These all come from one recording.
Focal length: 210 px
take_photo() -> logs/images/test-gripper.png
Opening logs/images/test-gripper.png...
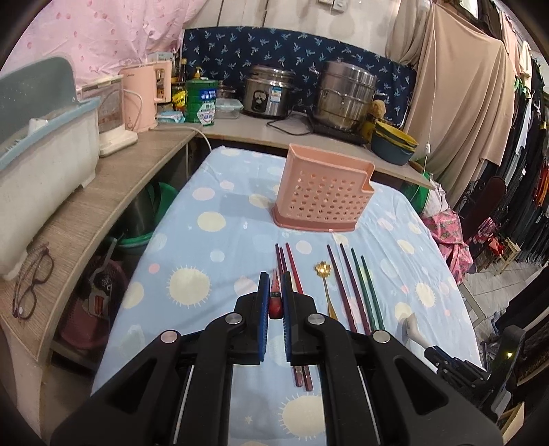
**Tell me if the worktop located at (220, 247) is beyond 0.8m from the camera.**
no

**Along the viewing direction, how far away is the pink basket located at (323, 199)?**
roughly 0.371m

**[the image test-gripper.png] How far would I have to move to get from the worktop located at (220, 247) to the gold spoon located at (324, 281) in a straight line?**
roughly 0.183m

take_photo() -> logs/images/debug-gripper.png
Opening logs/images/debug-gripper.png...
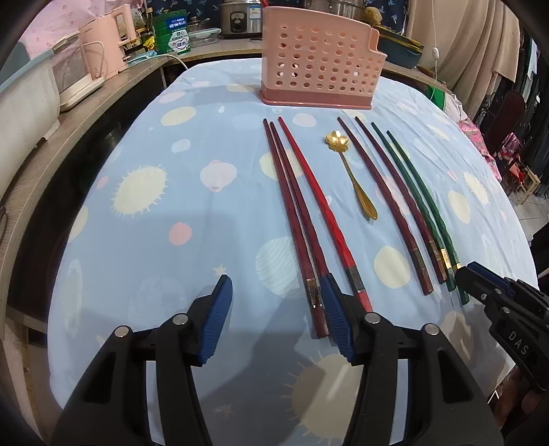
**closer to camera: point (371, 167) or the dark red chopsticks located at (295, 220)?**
the dark red chopsticks located at (295, 220)

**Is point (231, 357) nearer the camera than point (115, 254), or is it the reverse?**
point (231, 357)

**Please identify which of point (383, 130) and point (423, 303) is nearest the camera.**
point (423, 303)

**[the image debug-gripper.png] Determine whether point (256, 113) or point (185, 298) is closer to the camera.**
point (185, 298)

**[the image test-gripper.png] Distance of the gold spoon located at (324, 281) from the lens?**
roughly 0.333m

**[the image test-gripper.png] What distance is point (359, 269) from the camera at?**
roughly 0.362m

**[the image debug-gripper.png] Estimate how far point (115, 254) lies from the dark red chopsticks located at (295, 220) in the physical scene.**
roughly 0.155m

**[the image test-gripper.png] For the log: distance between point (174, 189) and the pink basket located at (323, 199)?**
roughly 0.609m

